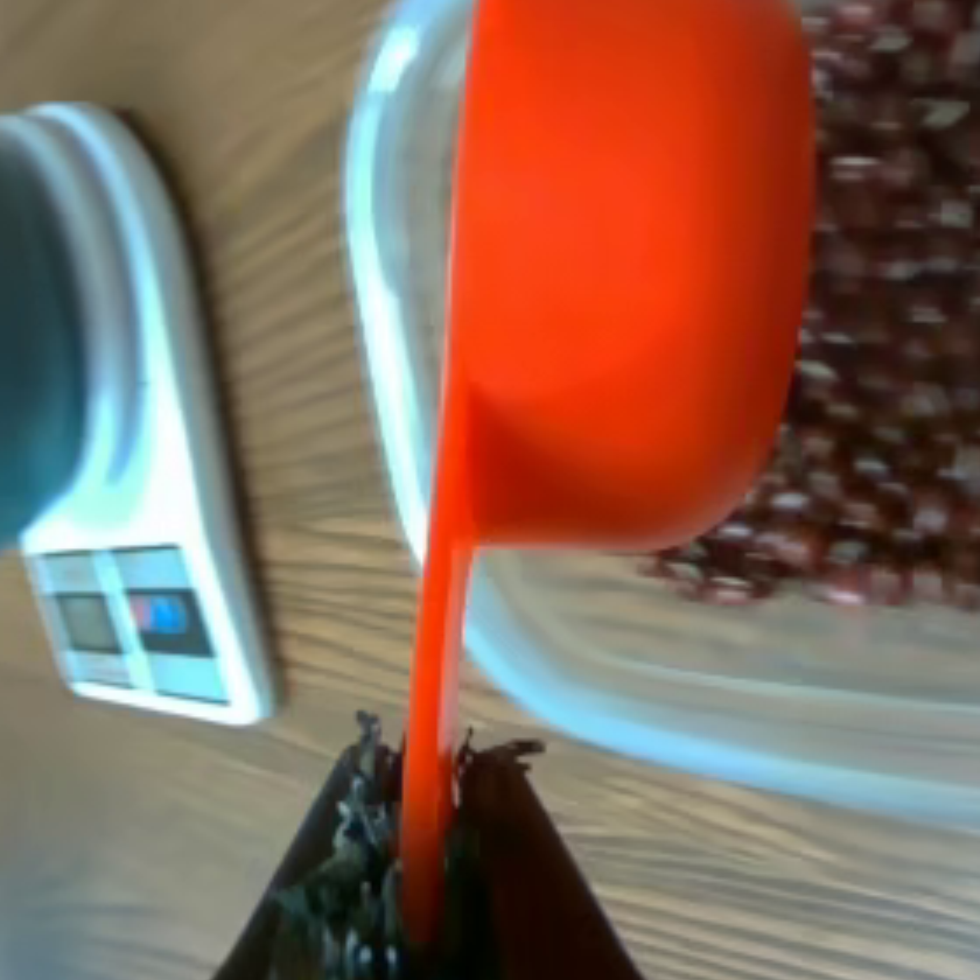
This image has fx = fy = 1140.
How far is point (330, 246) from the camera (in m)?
0.319
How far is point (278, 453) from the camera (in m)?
0.353
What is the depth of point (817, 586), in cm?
17.0
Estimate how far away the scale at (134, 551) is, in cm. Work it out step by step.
Real span ≈ 21.5 cm
Edge pixels: (52, 107), (164, 713)
Span in pixels = √((164 − 52)² + (713 − 107)²) = 616 px
Distance = focal length × real span ÷ span in pixels = 1140 × 21.5 ÷ 616 = 39.8 cm
